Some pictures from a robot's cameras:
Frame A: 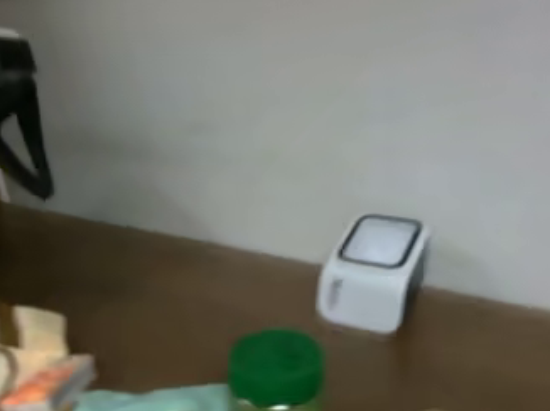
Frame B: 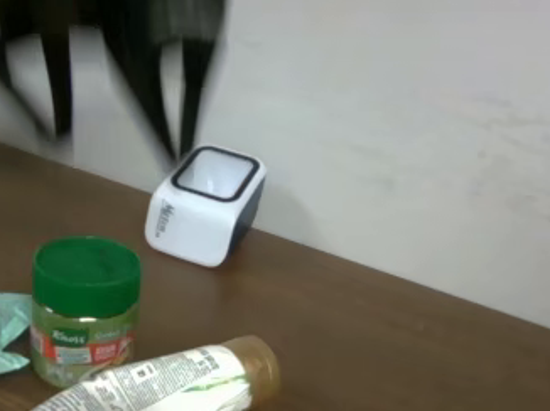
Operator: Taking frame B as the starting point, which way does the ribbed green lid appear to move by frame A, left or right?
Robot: right
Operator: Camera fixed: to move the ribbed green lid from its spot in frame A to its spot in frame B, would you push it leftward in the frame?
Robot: yes
